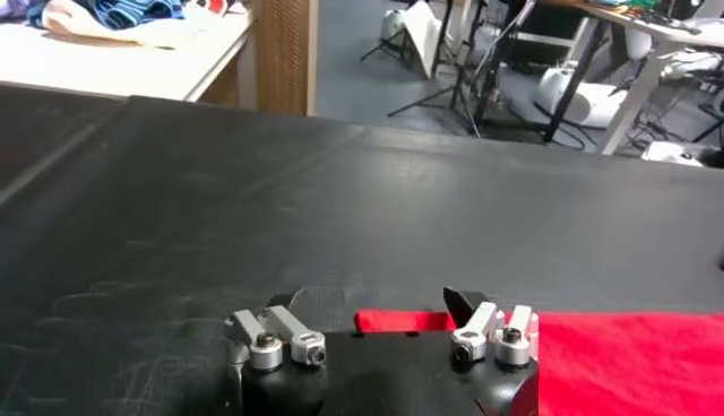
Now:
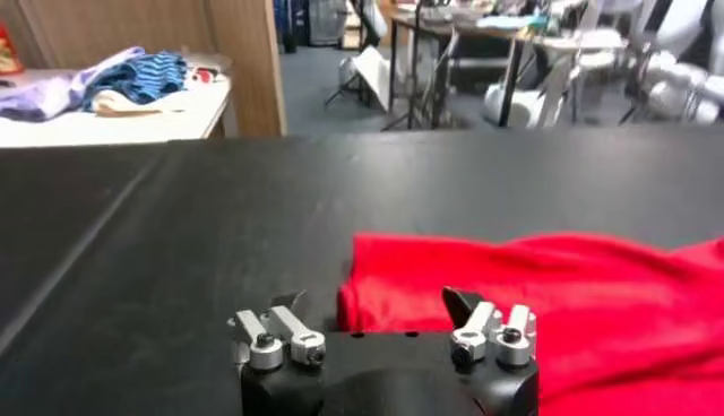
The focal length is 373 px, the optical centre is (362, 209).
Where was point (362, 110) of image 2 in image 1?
[401, 71]
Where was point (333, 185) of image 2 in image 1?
[377, 237]
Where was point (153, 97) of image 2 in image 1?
[131, 21]
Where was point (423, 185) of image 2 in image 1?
[535, 263]
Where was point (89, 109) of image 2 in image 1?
[38, 22]
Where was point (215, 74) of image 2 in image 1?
[231, 1]
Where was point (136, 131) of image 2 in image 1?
[92, 70]
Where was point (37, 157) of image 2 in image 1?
out of view
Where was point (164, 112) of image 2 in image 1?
[145, 46]
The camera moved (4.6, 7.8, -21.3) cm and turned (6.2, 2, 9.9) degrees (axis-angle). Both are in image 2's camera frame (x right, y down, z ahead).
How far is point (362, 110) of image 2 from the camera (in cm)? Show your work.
In image 1: (401, 71)
Lens distortion: small
Without the rotation = (401, 71) rotated by (-6.2, -2, -9.9) degrees = (367, 112)
Shift in x = 367 - 362 = 5 px, too small to triangulate
Estimated depth ~ 322.6 cm
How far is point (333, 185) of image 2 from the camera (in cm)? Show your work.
In image 1: (377, 237)
Lens distortion: small
Without the rotation = (377, 237) rotated by (-6.2, -2, -9.9) degrees = (372, 276)
Shift in y = 276 - 185 = 91 px
Pixels from centre = 276 - 209 = 67 px
Depth = (focal length * move down - pixels from centre * move ahead) / shift = (373 * 7.8 - 67 * (-21.3)) / 91 = (2909.4 - (-1427.1)) / 91 = 4336.5 / 91 = 47.7 cm
